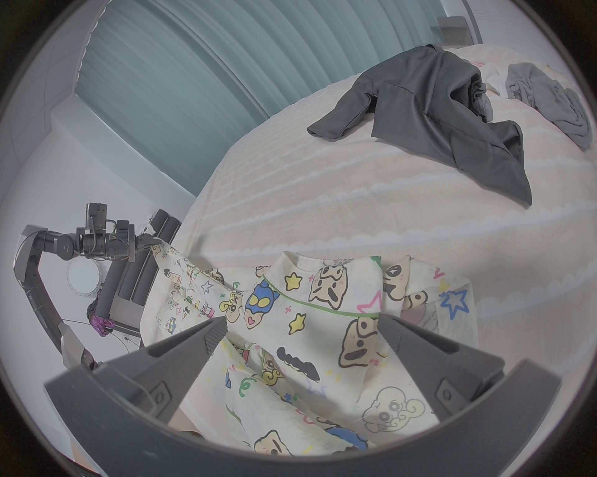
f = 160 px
(1) Is the surface at (x=341, y=315) farther from the camera than the surface at (x=326, y=136), or is it the other way around?
Solution: The surface at (x=326, y=136).
(2) The surface at (x=234, y=376) or the surface at (x=366, y=106): which one is nearer the camera?
Solution: The surface at (x=234, y=376).
(3) If I'm looking through this camera, how far away is the surface at (x=160, y=188)? Measure in m. Round it.
Solution: 1.72 m.
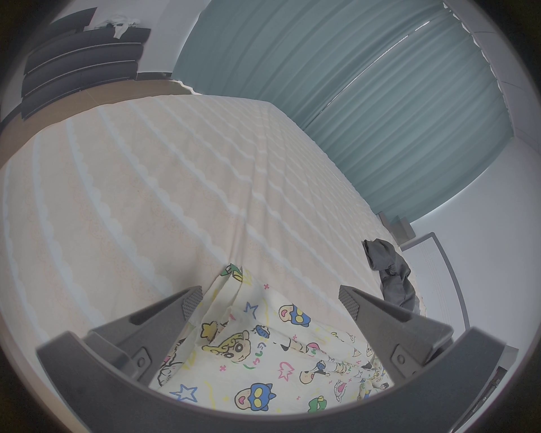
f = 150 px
(4) Is the surface at (x=148, y=239) farther from the camera than the surface at (x=208, y=157), or is it the other way around?
Solution: The surface at (x=208, y=157).
(5) The surface at (x=400, y=241) or the surface at (x=389, y=273): which one is nearer the camera?
Solution: The surface at (x=389, y=273).
(6) If I'm looking through this camera, how far away is the surface at (x=378, y=232)? Measure in m. Round it.
Solution: 0.90 m.
